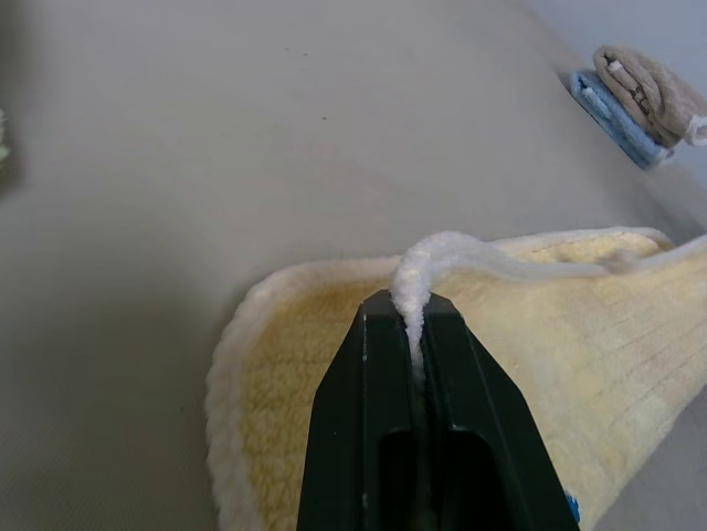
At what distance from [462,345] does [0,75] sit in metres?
0.170

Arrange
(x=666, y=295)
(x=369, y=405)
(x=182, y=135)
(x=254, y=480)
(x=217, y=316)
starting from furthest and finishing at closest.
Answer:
(x=666, y=295)
(x=182, y=135)
(x=217, y=316)
(x=254, y=480)
(x=369, y=405)

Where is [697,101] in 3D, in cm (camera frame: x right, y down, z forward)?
(43.3, -20.9, 53.9)

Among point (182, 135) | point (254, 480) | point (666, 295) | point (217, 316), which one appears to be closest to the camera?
point (254, 480)

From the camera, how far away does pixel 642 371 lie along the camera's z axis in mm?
189

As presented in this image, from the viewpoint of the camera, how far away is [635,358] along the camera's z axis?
19.0 centimetres

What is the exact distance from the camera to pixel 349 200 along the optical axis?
0.200 m

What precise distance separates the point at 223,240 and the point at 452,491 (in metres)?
0.111

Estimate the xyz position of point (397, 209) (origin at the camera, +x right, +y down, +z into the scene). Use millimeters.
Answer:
(22, -28, 216)

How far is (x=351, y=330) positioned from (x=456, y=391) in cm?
2.2

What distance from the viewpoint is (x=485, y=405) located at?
2.48 inches

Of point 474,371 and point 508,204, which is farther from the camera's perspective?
point 508,204

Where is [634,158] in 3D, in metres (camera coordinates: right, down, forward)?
(0.369, -0.142, 0.563)

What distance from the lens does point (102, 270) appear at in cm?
12.2

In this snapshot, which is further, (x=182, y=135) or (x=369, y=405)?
(x=182, y=135)

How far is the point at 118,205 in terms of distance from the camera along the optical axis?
0.138m

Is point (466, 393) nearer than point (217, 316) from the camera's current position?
Yes

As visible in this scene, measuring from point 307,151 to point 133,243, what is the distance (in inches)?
3.87

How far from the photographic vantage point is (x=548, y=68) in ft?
2.024

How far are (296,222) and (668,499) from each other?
8.27 inches

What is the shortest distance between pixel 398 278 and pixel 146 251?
0.280ft

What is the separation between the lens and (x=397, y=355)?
0.070m

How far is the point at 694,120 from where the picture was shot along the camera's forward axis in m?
0.503
